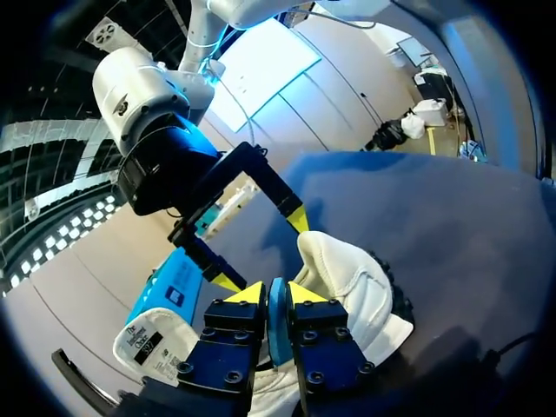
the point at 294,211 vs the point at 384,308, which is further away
The point at 294,211.

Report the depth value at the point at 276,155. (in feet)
6.8 ft.

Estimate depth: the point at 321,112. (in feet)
6.1 ft.

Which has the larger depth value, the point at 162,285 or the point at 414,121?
The point at 414,121.

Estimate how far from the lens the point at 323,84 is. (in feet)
5.6 ft.

